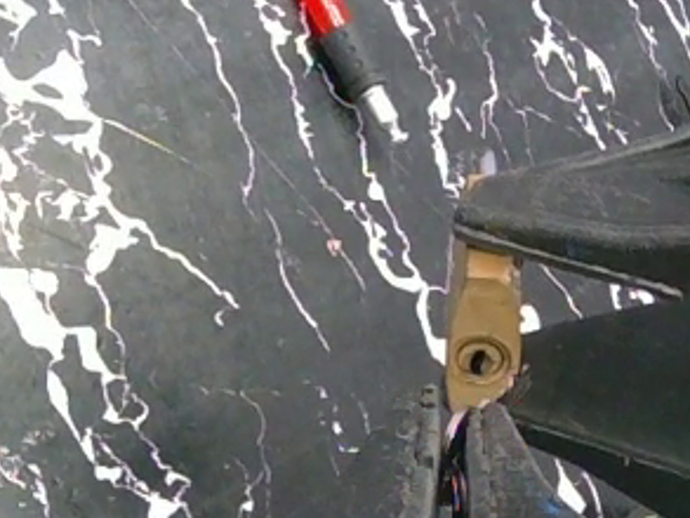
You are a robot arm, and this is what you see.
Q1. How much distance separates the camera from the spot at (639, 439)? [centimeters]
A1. 18.4 cm.

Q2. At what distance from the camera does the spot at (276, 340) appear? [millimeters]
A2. 354 mm.

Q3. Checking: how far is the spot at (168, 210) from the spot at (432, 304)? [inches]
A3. 4.5 in.

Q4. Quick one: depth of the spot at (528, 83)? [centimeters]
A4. 46.6 cm.

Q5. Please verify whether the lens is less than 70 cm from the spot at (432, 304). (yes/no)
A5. Yes.

